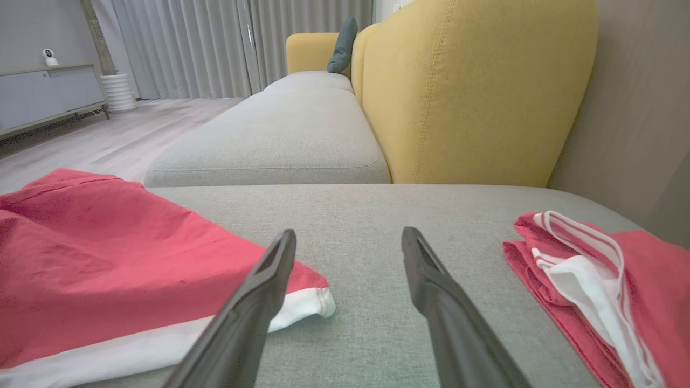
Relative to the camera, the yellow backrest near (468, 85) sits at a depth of 43 centimeters.
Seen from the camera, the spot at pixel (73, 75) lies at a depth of 211 centimeters.
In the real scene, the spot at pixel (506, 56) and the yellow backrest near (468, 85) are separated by 7 centimeters, point to point.
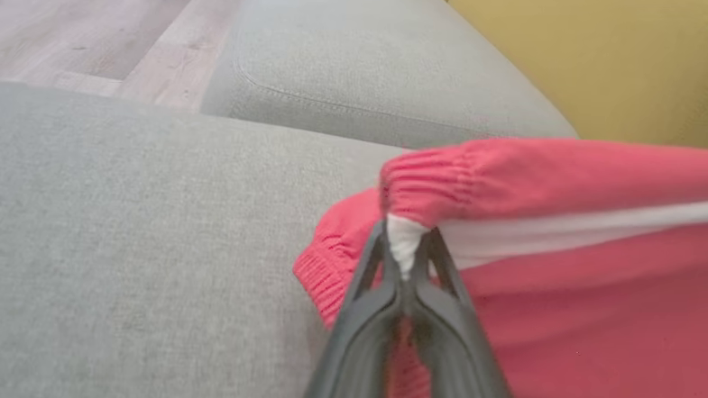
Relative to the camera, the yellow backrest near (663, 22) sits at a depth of 59 centimeters.
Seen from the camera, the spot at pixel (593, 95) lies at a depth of 72 centimeters.
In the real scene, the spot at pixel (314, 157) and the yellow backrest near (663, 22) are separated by 59 centimeters, point to point.
